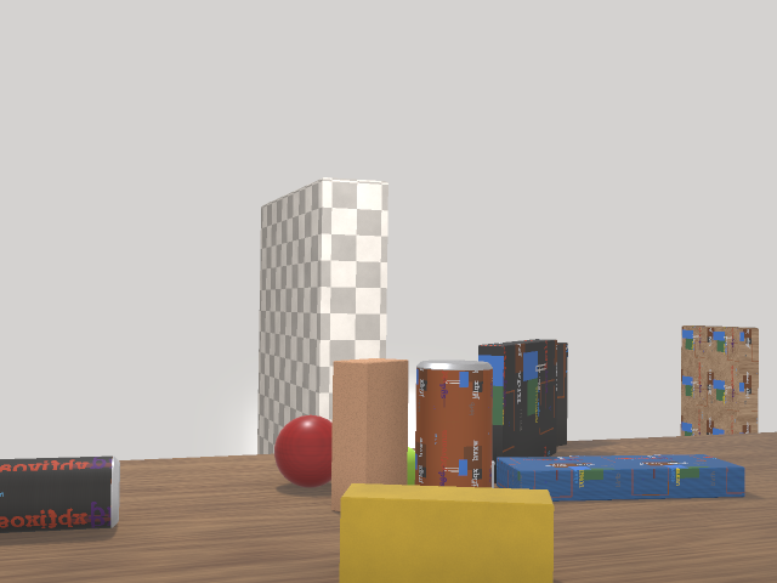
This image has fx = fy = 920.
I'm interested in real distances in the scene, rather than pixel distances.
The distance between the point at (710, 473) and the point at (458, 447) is 0.25 meters.
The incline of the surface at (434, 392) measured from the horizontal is 90°.
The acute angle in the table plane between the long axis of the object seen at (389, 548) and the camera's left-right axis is 6°.
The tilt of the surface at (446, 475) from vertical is 0°.
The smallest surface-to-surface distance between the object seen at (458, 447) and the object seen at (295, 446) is 0.08 meters.
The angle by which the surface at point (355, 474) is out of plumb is 0°.
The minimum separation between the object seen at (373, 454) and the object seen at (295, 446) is 0.04 meters.
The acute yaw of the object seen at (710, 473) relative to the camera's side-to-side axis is 9°.
